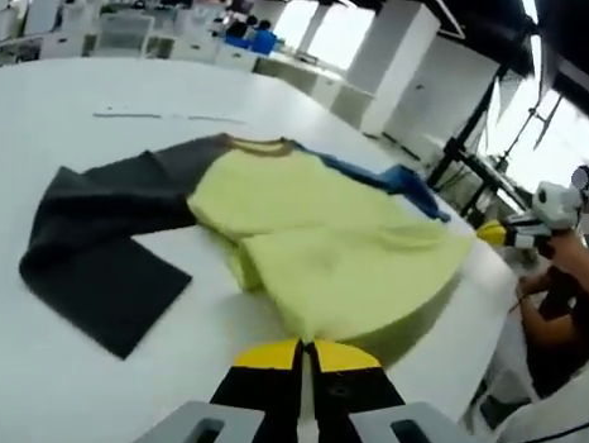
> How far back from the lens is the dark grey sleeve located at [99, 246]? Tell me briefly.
The estimated depth of the dark grey sleeve located at [99, 246] from the camera is 17.6cm.
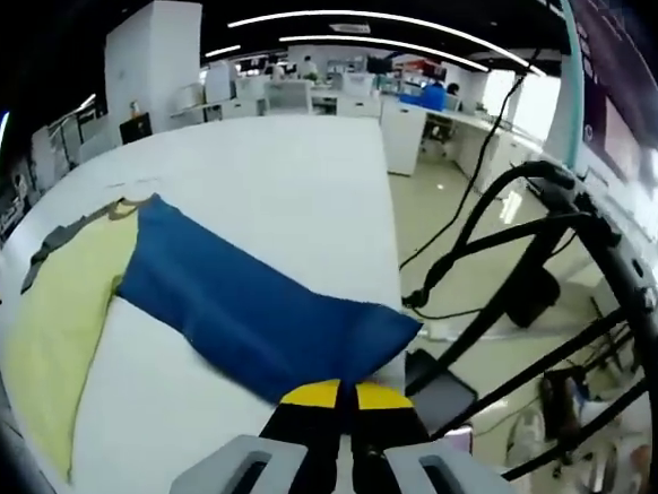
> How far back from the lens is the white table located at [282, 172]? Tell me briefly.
The estimated depth of the white table located at [282, 172] from the camera is 39.4cm.
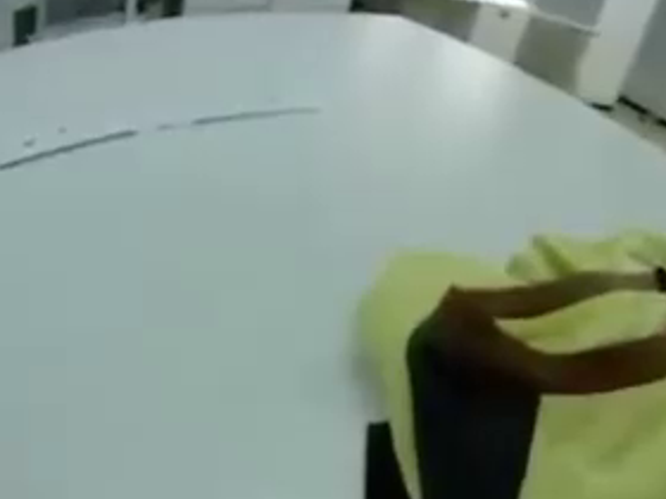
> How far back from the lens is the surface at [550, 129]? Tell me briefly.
The estimated depth of the surface at [550, 129] from the camera is 50.8cm.
